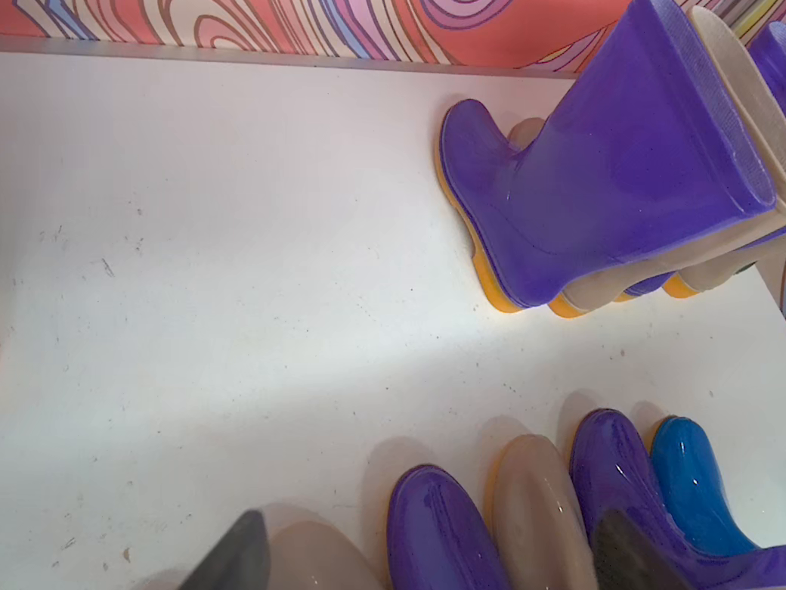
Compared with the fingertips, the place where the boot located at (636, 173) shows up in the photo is higher.
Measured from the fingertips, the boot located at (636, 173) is 0.333 meters away.
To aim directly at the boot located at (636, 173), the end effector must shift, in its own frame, down.
